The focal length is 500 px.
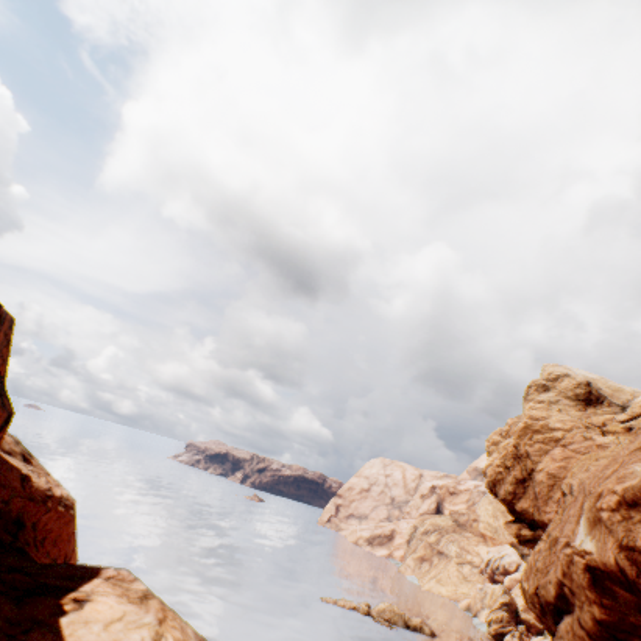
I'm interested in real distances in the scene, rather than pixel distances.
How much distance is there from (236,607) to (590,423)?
4875cm

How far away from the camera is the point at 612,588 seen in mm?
20198

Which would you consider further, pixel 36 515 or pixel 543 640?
pixel 543 640

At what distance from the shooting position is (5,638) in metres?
8.16

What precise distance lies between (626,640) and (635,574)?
3218mm

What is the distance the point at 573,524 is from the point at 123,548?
65739 millimetres

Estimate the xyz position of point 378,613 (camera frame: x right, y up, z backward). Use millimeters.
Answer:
(8532, -44313, -71193)

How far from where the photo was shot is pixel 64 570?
1154 centimetres

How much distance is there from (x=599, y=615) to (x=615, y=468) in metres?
6.20

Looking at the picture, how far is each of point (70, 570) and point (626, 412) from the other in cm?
6889

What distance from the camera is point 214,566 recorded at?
72.7 meters

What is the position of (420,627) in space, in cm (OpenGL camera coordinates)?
(1465, -4583, -7065)

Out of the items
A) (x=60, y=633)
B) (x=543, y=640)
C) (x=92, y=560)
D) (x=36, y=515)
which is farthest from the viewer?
(x=543, y=640)

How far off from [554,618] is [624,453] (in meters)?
9.81

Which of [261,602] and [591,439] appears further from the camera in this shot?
[261,602]

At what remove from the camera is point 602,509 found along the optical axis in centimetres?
2085

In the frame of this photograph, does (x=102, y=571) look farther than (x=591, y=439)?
No

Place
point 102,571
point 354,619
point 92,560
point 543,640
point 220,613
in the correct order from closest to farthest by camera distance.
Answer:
point 102,571
point 220,613
point 92,560
point 354,619
point 543,640

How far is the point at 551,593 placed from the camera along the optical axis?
81.2 feet

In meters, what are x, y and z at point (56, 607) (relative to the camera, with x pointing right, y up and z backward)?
(-5.81, -6.33, -9.72)

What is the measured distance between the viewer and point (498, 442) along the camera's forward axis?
68.5 metres

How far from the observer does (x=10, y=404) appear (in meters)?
14.2

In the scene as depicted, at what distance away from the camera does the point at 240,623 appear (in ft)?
174
